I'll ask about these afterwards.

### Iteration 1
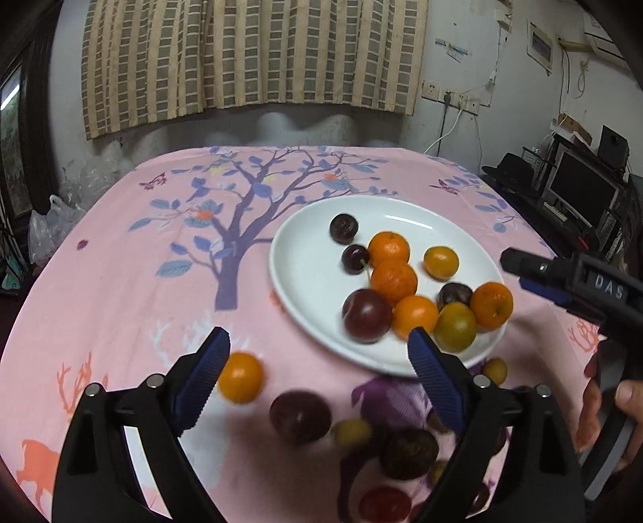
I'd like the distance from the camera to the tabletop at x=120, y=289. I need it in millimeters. 210 mm.

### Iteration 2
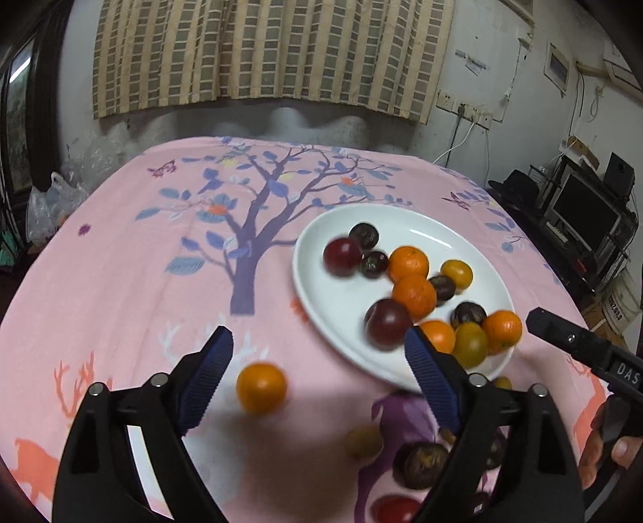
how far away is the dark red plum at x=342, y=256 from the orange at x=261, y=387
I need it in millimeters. 140 mm.
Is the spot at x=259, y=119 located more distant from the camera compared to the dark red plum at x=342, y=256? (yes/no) Yes.

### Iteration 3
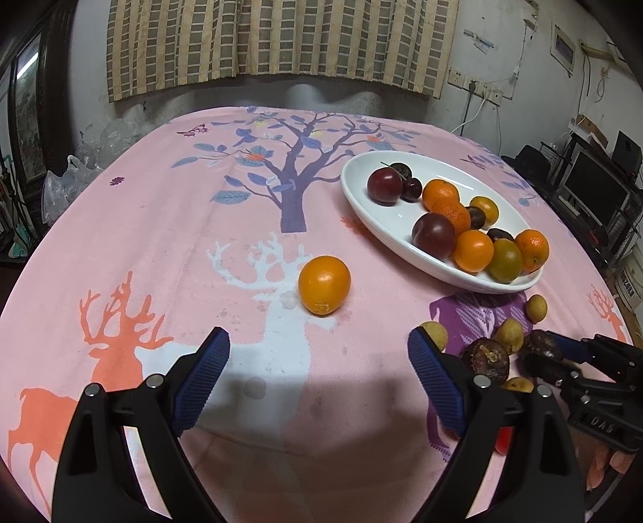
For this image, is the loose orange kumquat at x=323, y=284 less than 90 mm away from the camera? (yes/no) No.
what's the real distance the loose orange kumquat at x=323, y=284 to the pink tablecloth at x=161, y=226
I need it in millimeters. 174 mm.
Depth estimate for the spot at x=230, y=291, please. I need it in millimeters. 170 mm.
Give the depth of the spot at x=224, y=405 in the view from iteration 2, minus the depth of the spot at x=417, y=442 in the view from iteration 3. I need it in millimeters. 40 mm.
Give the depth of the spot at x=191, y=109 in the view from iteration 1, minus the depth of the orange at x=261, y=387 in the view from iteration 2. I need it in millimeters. 473 mm.

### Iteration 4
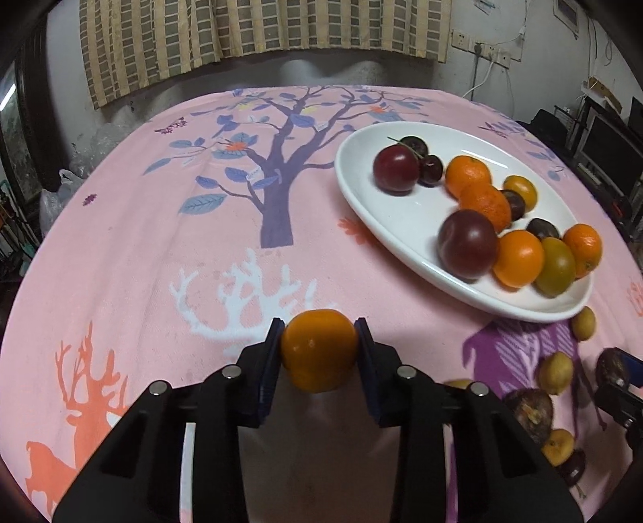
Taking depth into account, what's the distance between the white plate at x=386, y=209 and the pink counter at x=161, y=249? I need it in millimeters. 176 mm.
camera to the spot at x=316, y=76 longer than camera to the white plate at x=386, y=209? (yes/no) Yes.
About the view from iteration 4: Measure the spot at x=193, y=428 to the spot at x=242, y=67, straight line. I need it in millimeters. 1029 mm.
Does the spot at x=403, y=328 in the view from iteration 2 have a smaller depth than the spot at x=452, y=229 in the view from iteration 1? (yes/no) Yes.
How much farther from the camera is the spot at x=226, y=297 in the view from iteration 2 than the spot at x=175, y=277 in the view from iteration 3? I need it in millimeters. 52 mm.
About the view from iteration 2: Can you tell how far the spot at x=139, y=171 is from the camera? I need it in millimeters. 366 mm.
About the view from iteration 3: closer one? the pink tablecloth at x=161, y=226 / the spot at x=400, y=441 The spot at x=400, y=441.
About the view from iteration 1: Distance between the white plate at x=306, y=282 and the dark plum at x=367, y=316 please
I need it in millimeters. 83 mm.
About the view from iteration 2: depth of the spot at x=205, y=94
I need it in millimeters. 589 mm.
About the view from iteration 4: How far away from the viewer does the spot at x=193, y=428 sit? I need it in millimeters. 92 mm.
